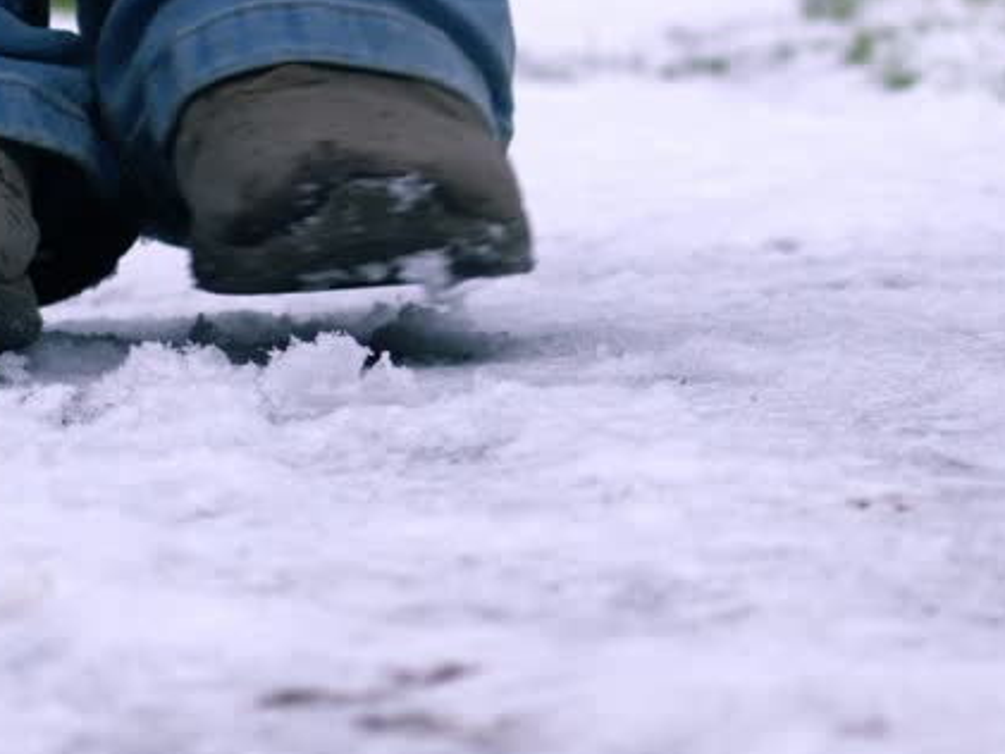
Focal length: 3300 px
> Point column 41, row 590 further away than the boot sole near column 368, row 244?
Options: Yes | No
No
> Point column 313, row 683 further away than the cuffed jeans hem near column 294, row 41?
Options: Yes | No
No
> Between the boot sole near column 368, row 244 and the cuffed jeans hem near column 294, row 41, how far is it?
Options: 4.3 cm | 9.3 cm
9.3 cm
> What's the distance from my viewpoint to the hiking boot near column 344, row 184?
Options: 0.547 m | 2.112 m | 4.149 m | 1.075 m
1.075 m
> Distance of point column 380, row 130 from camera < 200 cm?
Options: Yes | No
Yes
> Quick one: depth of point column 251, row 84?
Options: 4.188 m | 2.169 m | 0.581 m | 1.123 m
1.123 m
